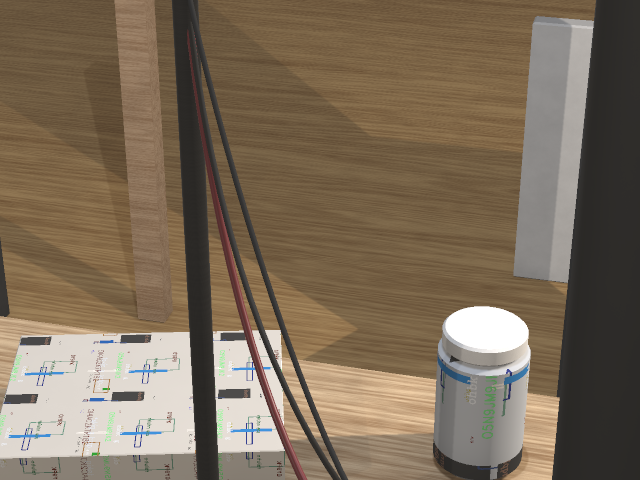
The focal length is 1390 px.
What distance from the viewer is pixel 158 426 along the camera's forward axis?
3.405 feet

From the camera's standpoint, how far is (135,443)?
3.345ft

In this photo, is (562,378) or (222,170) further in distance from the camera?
(222,170)

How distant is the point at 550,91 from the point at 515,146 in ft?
2.841

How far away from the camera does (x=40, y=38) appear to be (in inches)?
179.49

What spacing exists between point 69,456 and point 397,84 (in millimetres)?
3291

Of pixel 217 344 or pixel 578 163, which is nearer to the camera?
pixel 217 344

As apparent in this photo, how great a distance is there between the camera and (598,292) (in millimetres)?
588

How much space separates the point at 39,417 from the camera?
1048mm

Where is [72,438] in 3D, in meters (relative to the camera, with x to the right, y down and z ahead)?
(-0.183, 0.147, 1.025)

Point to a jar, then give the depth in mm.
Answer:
[481, 393], 1022 mm

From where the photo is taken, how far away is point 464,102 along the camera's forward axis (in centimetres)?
408.8

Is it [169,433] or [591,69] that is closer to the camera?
[591,69]

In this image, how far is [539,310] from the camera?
3060 mm

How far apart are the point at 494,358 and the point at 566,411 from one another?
37.9cm

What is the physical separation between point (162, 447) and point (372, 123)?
2990 millimetres

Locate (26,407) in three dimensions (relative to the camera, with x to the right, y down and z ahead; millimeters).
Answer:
(-224, 128, 1059)

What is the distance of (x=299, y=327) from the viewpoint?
2998 millimetres
